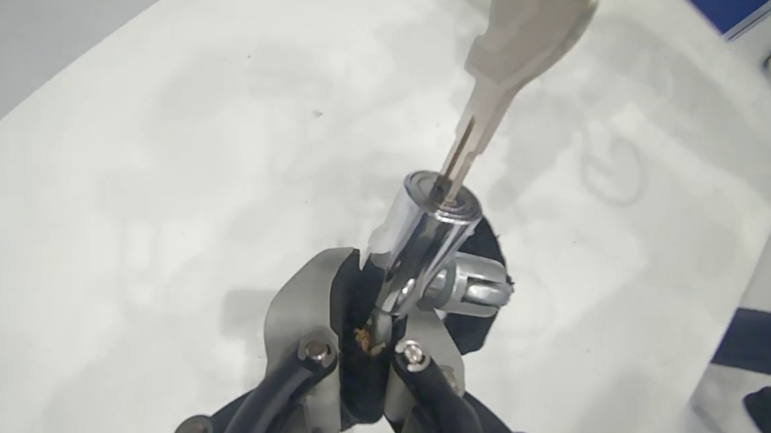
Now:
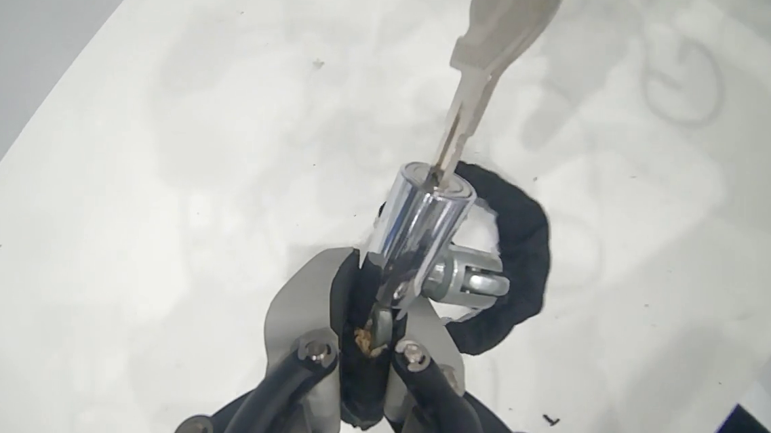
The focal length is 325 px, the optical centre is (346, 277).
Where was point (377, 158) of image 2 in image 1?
[365, 203]
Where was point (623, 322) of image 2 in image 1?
[570, 365]
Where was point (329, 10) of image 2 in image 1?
[330, 69]
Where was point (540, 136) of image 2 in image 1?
[503, 201]
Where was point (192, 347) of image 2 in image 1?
[158, 375]
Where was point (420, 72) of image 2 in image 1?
[406, 134]
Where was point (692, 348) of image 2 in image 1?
[626, 390]
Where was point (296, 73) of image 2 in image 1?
[296, 118]
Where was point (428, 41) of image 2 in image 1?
[414, 110]
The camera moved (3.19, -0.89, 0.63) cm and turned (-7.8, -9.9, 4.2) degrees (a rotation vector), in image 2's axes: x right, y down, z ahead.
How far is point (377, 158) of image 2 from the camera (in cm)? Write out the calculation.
Match in image 1: (365, 203)
Lens distortion: small
Corrected for the turn = (365, 203) rotated by (7.8, 9.9, -4.2) degrees = (417, 149)
Disparity in x = 417 - 377 = 40 px
Pixels from centre = 417 - 346 = 71 px
Depth = (focal length · move right - pixels from centre · move ahead) / disparity = (325 · 3.19 - 71 · 0.63) / 40 = (1036.75 - 44.73) / 40 = 992.02 / 40 = 24.8 cm
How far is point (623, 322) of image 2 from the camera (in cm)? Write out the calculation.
Match in image 1: (570, 365)
Lens distortion: too large to triangulate
Depth ≈ 22.7 cm
